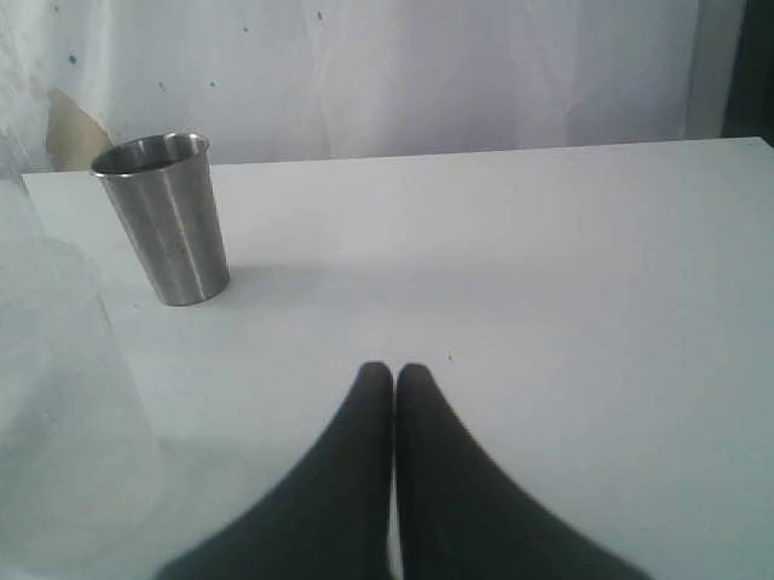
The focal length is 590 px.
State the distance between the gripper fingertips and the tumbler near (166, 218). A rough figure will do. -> About 12 inches
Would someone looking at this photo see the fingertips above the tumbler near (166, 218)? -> No
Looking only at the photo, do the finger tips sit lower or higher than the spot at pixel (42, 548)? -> Higher
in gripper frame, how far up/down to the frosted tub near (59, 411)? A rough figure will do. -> 3 inches down
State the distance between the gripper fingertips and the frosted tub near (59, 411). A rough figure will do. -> About 8 inches
